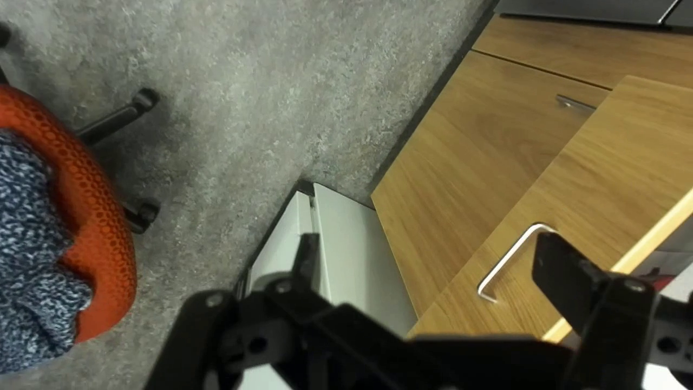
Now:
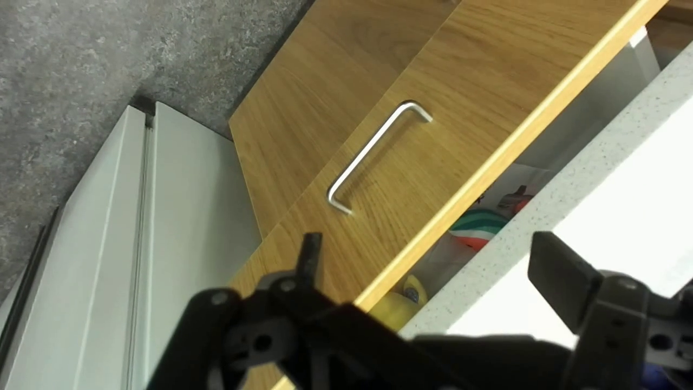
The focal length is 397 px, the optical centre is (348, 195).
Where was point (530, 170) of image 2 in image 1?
[663, 254]
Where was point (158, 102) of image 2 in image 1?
[315, 183]
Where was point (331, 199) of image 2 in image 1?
[480, 293]
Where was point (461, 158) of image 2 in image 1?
hidden
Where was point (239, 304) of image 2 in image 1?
on the gripper
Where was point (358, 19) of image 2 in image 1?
[482, 114]
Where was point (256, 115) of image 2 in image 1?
[396, 193]
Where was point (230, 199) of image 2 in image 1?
[379, 265]
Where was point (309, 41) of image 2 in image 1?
[438, 130]
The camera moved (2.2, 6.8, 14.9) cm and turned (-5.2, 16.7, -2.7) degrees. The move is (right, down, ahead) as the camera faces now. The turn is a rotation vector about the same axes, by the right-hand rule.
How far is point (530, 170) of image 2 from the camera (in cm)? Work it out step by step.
Same point in image 1: (663, 254)
Lens distortion: small
With the camera's turn undone = (663, 254) rotated by (5.2, -16.7, 2.7) degrees = (503, 221)
Disparity in y = 221 − 170 = 51 px
Pixels from centre = 221 − 195 = 26 px
Depth = (focal length × move down − pixels from centre × move ahead) ÷ disparity = (397 × 6.8 − 26 × 14.9) ÷ 51 = (2699.6 − 387.4) ÷ 51 = 2312.2 ÷ 51 = 45.3 cm
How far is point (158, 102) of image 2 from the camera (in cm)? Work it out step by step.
Same point in image 1: (315, 183)
Lens distortion: small
With the camera's turn undone = (315, 183) rotated by (5.2, -16.7, 2.7) degrees = (193, 140)
Disparity in y = 140 − 102 = 38 px
Pixels from centre = 140 − 195 = -55 px
Depth = (focal length × move down − pixels from centre × move ahead) ÷ disparity = (397 × 6.8 − (-55) × 14.9) ÷ 38 = (2699.6 − (-819.5)) ÷ 38 = 3519.1 ÷ 38 = 92.6 cm
